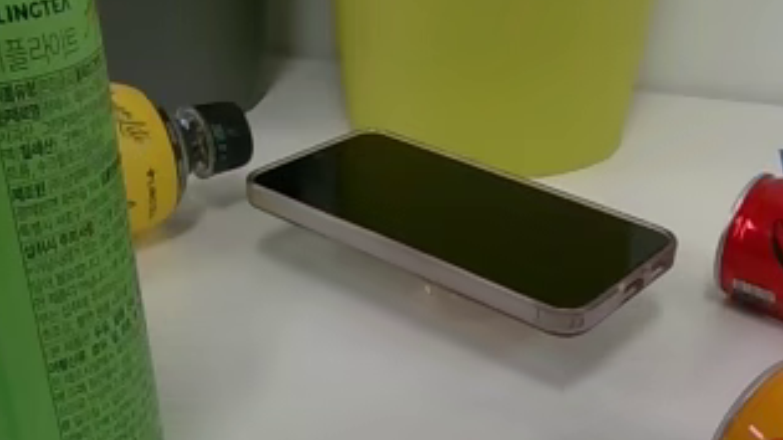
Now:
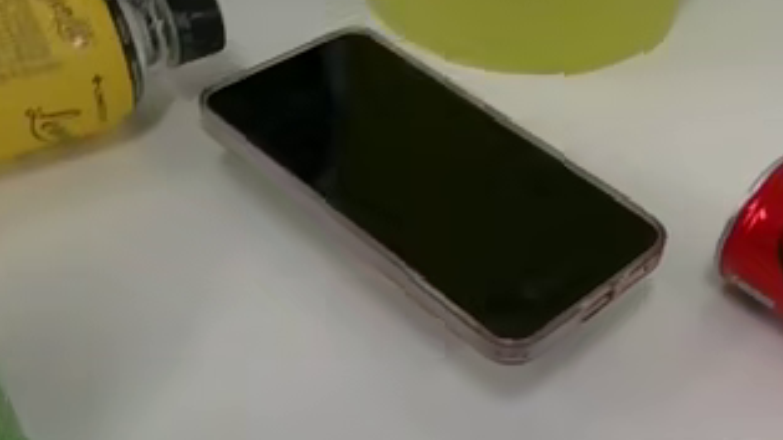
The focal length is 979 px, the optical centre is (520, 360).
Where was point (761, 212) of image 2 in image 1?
[748, 223]
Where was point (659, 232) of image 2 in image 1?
[670, 238]
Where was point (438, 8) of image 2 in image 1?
[428, 129]
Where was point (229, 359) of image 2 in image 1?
[301, 380]
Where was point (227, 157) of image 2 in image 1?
[262, 246]
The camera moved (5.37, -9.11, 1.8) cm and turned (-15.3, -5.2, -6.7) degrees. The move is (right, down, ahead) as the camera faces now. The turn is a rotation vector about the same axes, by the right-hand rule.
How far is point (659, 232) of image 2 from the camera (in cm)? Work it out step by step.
Match in image 1: (670, 238)
Lens distortion: small
With the camera's turn undone = (670, 238) rotated by (15.3, 5.2, 6.7) degrees = (808, -22)
Shift in y = -22 − 232 = -254 px
Pixels from centre = -22 − 360 = -382 px
Depth = (focal length × move down − pixels from centre × move ahead) ÷ shift = (979 × (-9.11) − (-382) × 1.8) ÷ (-254) = (-8918.69 − (-687.6)) ÷ (-254) = -8231.09 ÷ (-254) = 32.4 cm
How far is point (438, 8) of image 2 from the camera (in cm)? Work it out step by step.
Match in image 1: (428, 129)
Lens distortion: small
With the camera's turn undone = (428, 129) rotated by (15.3, 5.2, 6.7) degrees = (559, -177)
Shift in y = -177 − 8 = -185 px
Pixels from centre = -177 − 360 = -537 px
Depth = (focal length × move down − pixels from centre × move ahead) ÷ shift = (979 × (-9.11) − (-537) × 1.8) ÷ (-185) = (-8918.69 − (-966.6)) ÷ (-185) = -7952.09 ÷ (-185) = 43.0 cm
